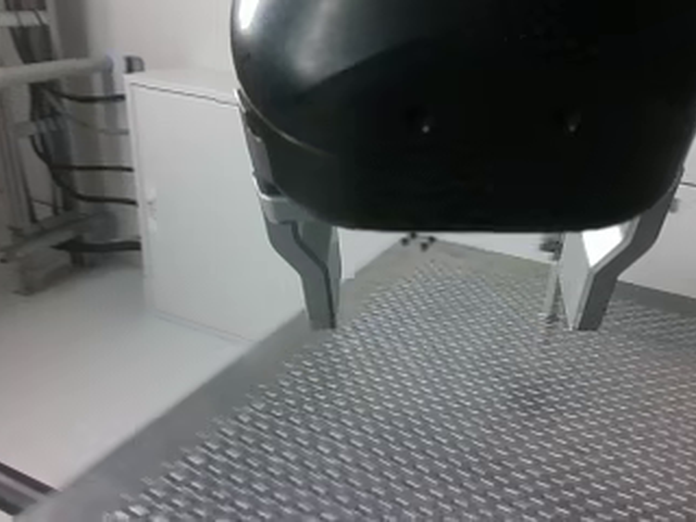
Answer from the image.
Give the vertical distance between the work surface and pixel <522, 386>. It's 0.0 inches up.
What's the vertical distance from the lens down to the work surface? The camera is at 14.6 inches.
